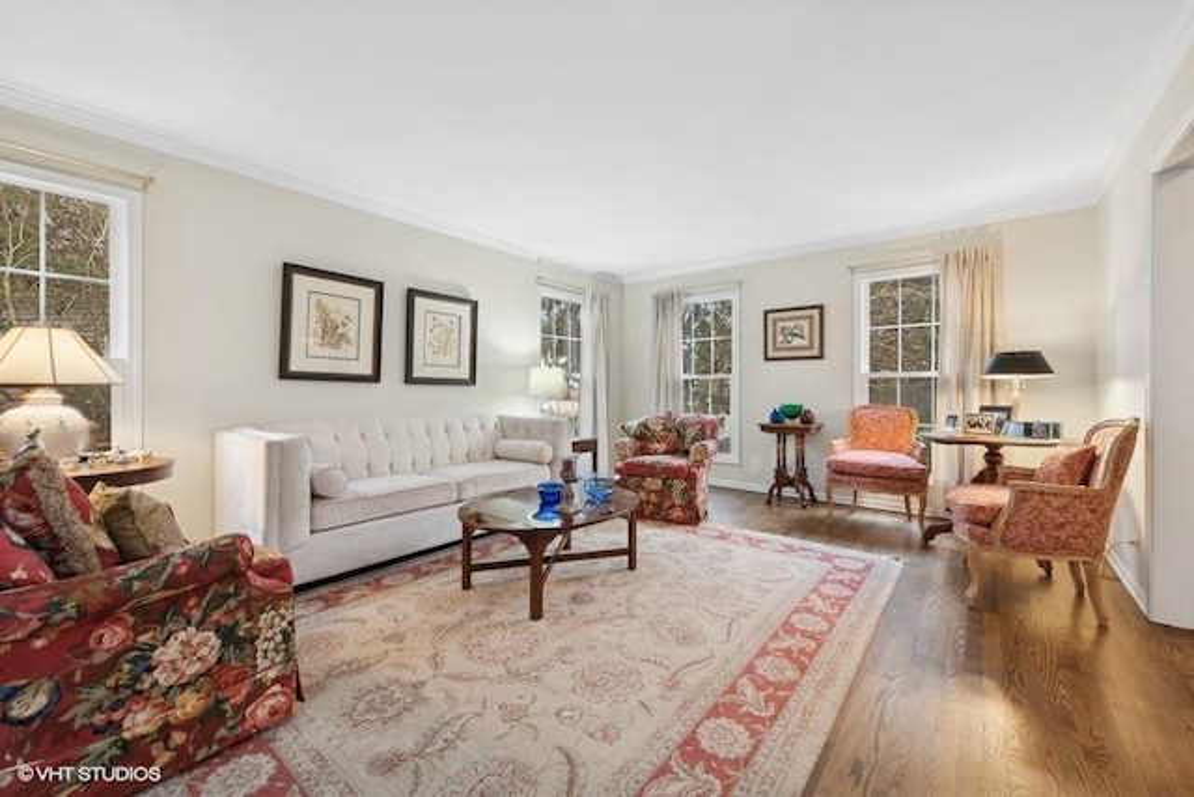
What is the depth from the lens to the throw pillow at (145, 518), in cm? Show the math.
Opposite edges: (100, 483), (137, 560)
Actual span parallel to the image plane: about 25.8 cm
Apparent span = sqrt((137 - 100)^2 + (560 - 483)^2) = 85 px
Focal length: about 540 px
Depth = focal length * actual span / apparent span = 540 * 25.8 / 85 = 163.9 cm
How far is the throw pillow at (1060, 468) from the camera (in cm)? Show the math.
Opposite edges: (1035, 468), (1091, 468)
Actual span parallel to the image plane: about 27.3 cm
Apparent span = 1091 - 1035 = 56 px
Depth = focal length * actual span / apparent span = 540 * 27.3 / 56 = 263.2 cm
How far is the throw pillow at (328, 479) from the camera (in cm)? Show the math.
Opposite edges: (310, 481), (347, 481)
Actual span parallel to the image plane: about 20.4 cm
Apparent span = 347 - 310 = 37 px
Depth = focal length * actual span / apparent span = 540 * 20.4 / 37 = 297.7 cm
